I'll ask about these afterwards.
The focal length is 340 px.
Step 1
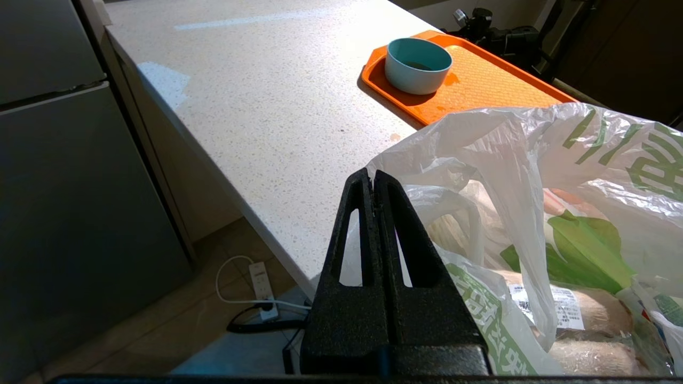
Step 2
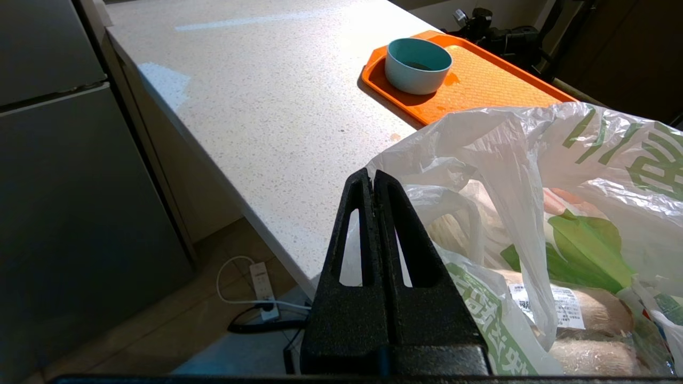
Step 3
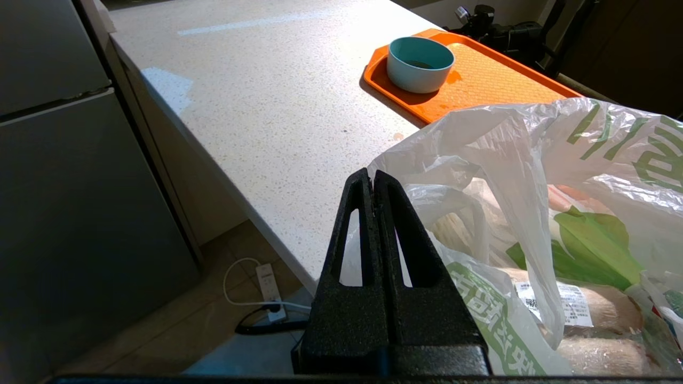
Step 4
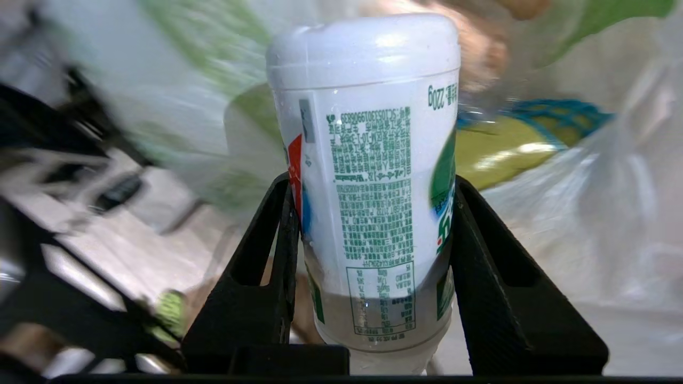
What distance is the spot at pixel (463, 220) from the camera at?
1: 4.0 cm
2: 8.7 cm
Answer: 2: 8.7 cm
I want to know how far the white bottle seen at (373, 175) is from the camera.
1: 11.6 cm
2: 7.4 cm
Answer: 2: 7.4 cm
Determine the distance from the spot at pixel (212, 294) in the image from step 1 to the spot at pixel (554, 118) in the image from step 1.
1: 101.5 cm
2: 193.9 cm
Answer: 1: 101.5 cm
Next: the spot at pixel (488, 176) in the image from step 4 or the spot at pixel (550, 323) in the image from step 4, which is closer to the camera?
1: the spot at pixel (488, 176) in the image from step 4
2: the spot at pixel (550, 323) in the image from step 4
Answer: 2: the spot at pixel (550, 323) in the image from step 4
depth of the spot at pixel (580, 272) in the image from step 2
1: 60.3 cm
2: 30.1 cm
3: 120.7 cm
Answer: 2: 30.1 cm
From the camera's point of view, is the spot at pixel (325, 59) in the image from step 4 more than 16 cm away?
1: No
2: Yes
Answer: 1: No
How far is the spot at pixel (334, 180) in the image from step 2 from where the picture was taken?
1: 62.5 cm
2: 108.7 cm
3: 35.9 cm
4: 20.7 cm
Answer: 3: 35.9 cm
